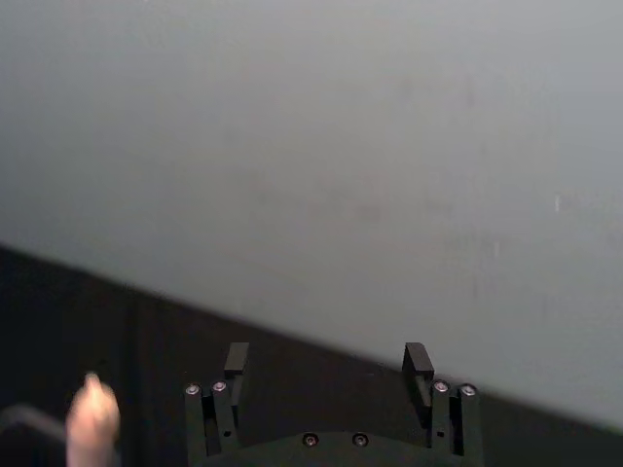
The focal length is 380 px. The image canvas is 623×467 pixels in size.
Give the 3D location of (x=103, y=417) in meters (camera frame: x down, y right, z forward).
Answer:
(0.069, -0.077, 0.143)

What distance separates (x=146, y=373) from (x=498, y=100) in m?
0.402

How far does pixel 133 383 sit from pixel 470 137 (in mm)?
378

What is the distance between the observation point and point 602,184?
30.5 cm

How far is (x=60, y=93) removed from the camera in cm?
46.0

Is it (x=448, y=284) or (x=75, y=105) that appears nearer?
(x=448, y=284)

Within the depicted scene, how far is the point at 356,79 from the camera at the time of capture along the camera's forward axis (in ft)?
1.123

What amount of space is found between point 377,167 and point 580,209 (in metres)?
0.174

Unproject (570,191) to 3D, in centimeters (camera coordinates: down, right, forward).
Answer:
(-3.5, 21.6, 31.4)

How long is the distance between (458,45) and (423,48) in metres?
0.027

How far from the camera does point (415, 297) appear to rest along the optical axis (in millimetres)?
393

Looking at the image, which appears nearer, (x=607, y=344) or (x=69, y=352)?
(x=607, y=344)

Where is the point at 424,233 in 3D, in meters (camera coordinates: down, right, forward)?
(-0.001, 0.111, 0.368)

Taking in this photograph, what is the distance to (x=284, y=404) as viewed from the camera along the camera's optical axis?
1.161ft

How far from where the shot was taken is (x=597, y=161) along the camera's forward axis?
0.301 m

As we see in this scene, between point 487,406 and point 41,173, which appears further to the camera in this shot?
point 41,173

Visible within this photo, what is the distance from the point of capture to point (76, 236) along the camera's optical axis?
534 mm

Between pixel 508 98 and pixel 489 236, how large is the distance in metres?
0.119

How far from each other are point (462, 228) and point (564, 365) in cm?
16.7

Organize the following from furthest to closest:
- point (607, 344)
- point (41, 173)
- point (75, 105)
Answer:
point (41, 173) → point (75, 105) → point (607, 344)

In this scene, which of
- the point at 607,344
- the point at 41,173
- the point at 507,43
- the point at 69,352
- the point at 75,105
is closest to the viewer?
the point at 507,43

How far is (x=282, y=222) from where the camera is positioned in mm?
417

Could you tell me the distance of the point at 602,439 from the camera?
343 millimetres
